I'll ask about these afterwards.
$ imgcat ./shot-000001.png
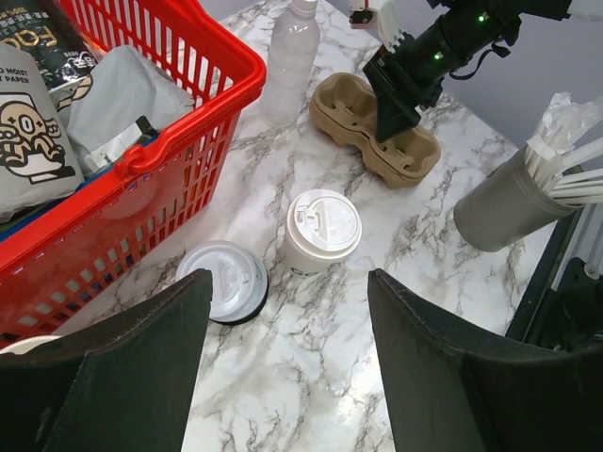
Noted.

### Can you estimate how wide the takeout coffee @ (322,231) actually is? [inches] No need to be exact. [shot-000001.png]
3 in

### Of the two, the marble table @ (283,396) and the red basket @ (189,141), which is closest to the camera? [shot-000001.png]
The red basket

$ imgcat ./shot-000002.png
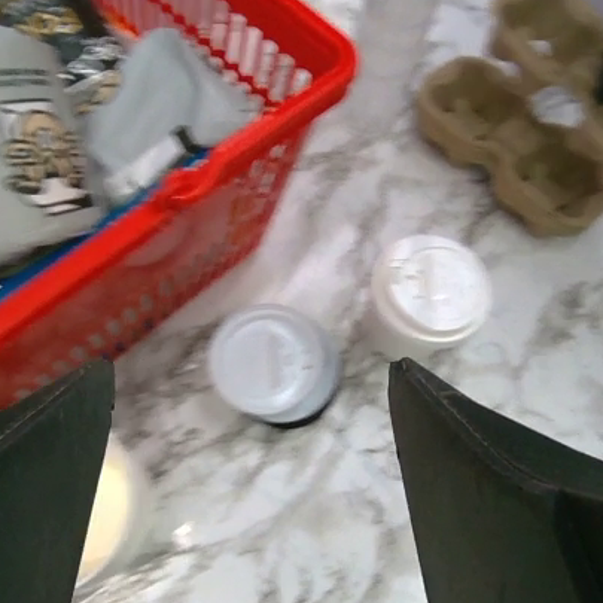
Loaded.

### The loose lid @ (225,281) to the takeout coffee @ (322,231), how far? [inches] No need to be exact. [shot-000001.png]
5 in

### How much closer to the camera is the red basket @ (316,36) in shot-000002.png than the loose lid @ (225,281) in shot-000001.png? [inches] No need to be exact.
3 in

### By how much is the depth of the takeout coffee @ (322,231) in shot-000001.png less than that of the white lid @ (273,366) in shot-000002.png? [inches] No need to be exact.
3 in

